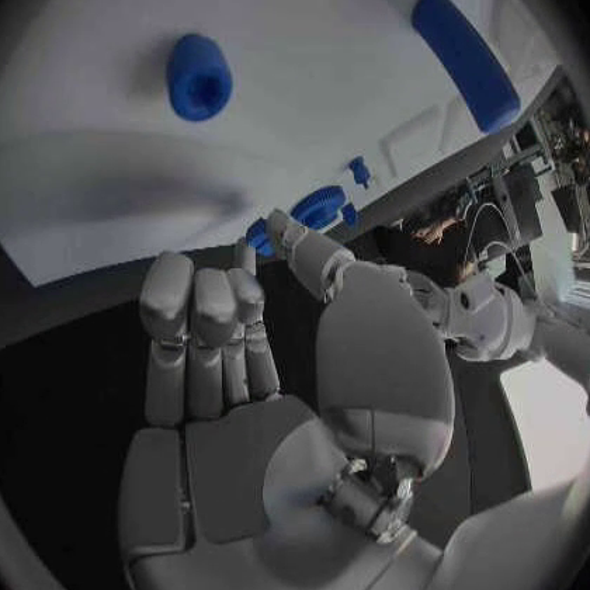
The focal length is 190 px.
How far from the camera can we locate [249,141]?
73 millimetres

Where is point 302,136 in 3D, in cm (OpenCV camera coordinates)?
(0.5, -6.6, 8.5)

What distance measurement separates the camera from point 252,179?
0.107m

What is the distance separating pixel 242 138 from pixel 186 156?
0.026 metres

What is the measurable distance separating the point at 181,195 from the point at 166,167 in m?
0.024

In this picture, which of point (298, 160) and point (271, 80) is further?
point (298, 160)

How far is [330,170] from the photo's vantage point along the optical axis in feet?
0.455

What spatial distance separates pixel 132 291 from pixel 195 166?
0.180m

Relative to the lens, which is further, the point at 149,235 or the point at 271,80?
the point at 149,235

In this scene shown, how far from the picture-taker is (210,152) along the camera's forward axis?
71 millimetres

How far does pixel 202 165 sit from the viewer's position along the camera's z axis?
0.249 feet

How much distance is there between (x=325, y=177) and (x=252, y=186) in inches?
2.64

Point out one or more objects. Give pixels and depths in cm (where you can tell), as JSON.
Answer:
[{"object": "long blue cylinder", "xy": [461, 52]}, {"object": "blue bushing", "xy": [201, 75]}, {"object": "blue gear", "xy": [318, 207], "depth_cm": 16.8}, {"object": "small blue peg", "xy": [259, 240]}]

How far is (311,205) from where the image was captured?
16.7cm

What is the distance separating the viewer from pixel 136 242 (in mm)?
99

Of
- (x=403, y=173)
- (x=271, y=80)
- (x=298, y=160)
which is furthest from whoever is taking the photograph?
(x=403, y=173)

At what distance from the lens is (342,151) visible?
0.379 feet

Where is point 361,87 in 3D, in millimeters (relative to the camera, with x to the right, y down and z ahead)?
(31, -74, 62)
